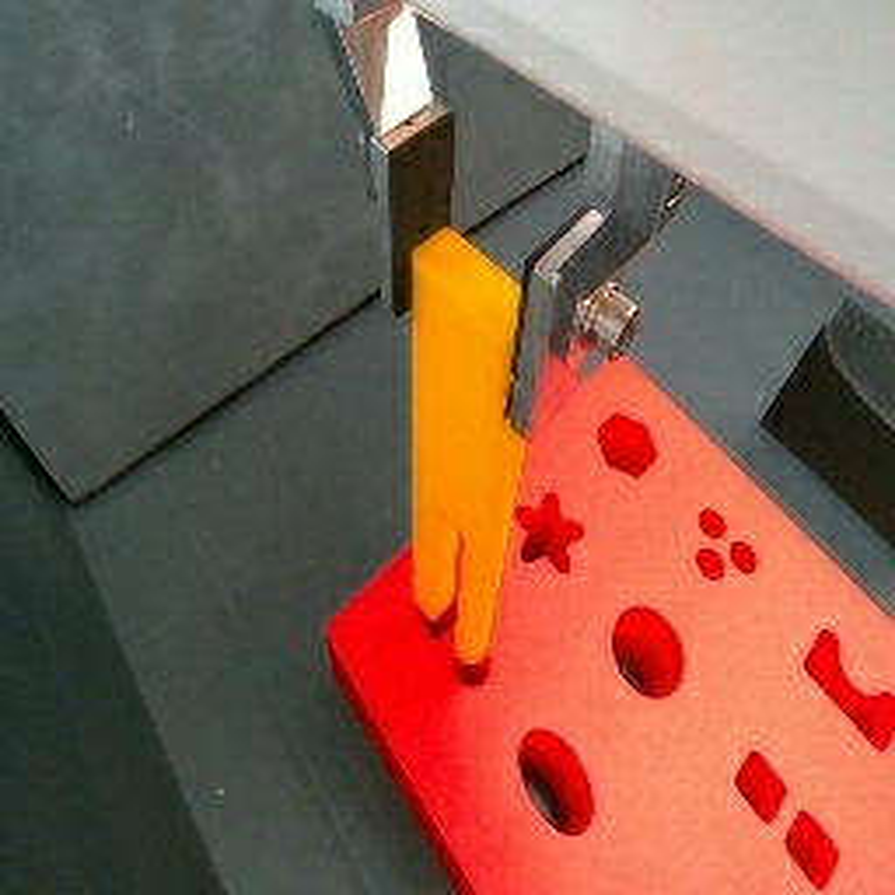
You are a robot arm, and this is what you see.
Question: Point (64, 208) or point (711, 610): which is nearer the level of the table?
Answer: point (711, 610)

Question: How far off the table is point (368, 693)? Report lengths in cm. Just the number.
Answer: 4.9

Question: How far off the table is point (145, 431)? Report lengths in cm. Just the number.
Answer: 1.5

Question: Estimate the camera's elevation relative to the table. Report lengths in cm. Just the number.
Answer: 30.1

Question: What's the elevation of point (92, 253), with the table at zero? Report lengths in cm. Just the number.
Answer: 8.2

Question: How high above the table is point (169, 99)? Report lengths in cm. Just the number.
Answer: 11.9

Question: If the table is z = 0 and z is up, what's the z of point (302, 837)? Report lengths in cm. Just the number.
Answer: 0.0

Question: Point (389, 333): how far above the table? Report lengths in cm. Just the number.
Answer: 0.0

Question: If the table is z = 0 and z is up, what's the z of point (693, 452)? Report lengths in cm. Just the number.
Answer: 5.0

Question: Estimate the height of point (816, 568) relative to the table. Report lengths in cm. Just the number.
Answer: 4.9

